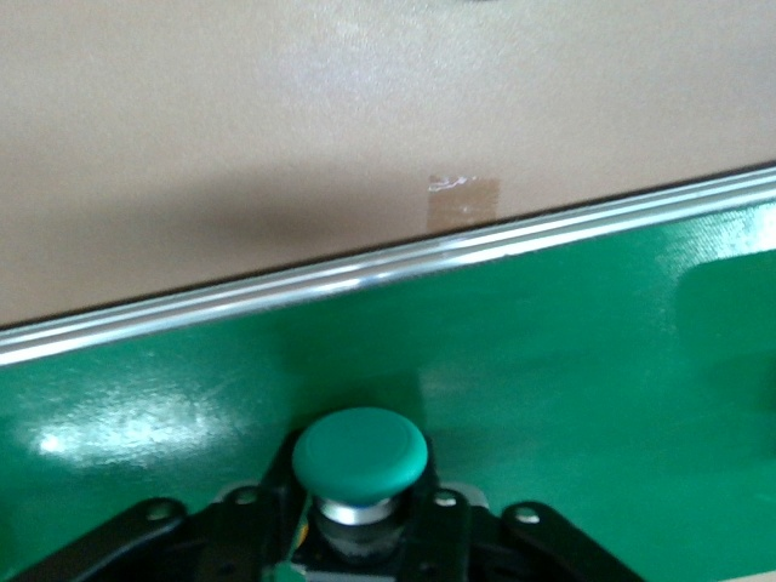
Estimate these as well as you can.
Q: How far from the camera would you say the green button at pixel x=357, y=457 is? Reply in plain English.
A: Close to 5.1 inches.
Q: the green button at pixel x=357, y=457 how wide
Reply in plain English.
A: 1.5 inches
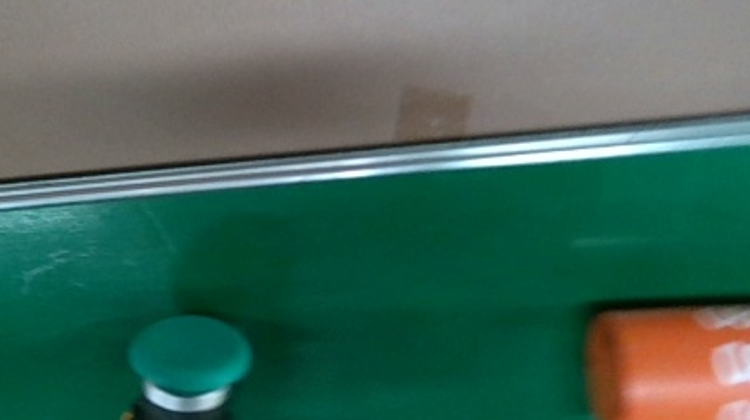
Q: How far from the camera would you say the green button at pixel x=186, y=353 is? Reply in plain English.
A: Close to 9.3 inches.
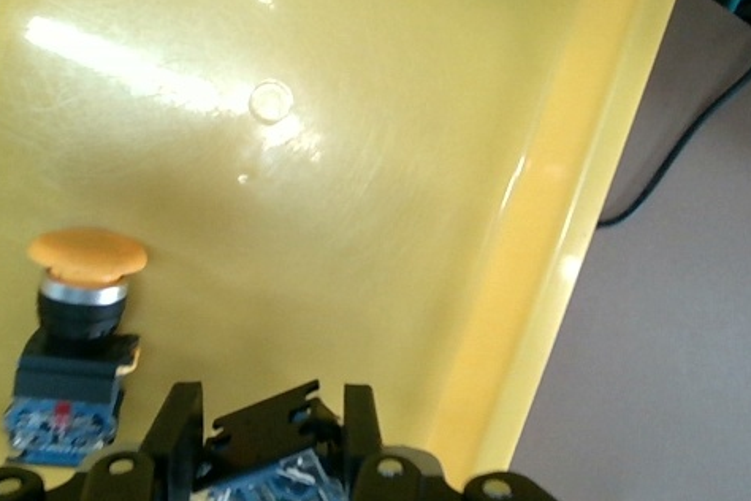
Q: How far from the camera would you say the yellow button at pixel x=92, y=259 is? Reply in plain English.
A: Close to 8.3 inches.
